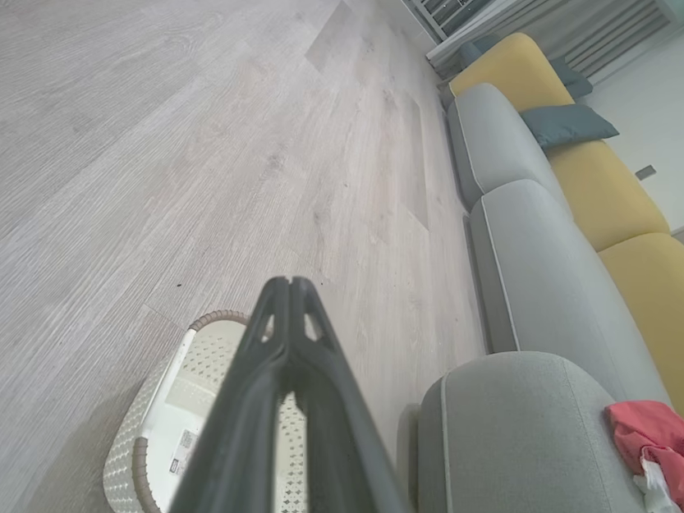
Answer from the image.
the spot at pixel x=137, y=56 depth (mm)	781
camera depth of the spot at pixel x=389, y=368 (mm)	937
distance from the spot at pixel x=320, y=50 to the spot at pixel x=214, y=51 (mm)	751
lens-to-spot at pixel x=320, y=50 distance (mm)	1651
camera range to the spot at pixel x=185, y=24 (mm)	977
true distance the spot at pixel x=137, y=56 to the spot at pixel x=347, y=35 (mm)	1571
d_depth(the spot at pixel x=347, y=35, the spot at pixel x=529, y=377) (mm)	1344
